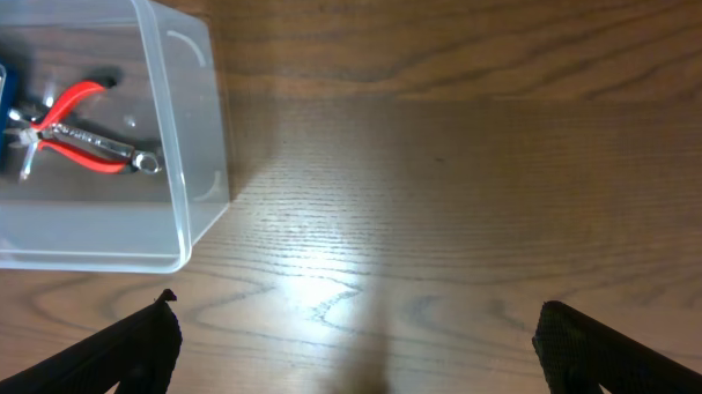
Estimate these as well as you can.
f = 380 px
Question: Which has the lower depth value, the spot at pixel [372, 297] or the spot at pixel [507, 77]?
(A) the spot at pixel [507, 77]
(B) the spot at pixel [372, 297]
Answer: A

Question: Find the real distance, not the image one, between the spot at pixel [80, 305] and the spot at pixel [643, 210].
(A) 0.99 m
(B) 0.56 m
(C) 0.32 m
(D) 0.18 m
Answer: B

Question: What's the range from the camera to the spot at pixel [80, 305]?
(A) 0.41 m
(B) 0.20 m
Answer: A

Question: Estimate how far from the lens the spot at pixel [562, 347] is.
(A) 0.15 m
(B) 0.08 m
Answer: B

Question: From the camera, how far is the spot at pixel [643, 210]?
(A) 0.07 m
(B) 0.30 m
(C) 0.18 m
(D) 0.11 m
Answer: B

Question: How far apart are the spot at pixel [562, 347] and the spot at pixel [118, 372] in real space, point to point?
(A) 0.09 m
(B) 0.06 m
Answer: A

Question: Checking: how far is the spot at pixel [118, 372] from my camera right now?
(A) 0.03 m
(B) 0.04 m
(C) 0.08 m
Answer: C

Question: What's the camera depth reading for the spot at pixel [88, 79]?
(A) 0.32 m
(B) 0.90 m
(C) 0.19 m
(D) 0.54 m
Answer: A

